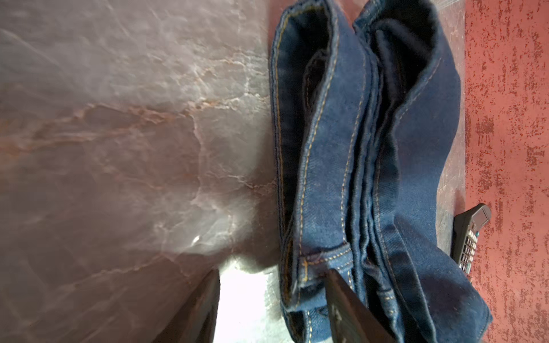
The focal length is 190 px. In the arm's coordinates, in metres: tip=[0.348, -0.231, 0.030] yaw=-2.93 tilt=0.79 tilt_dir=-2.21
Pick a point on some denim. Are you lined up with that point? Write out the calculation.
Denim: pixel (364, 82)
Where the gripper would land if lowered vertically: (249, 266)
Offset right in the picture ≈ 0.049 m
Offset up in the picture ≈ 0.097 m
Picture right, in the arm's axes = (cos(yaw), sin(yaw)) = (cos(-2.93), sin(-2.93)) = (-0.978, -0.210)
Picture up, in the arm's axes = (-sin(yaw), cos(yaw)) = (0.210, -0.978)
Move = offset right · picture right + offset up · picture up = 0.049 · (-0.978, -0.210) + 0.097 · (0.210, -0.978) = (-0.028, -0.105) m
Target = tip + move = (0.348, -0.231) + (-0.028, -0.105) = (0.320, -0.336) m
Length of the move = √((-0.028)² + (-0.105)²) = 0.109 m
Lined up (within 0.02 m)? 0.109 ≥ 0.02, so no
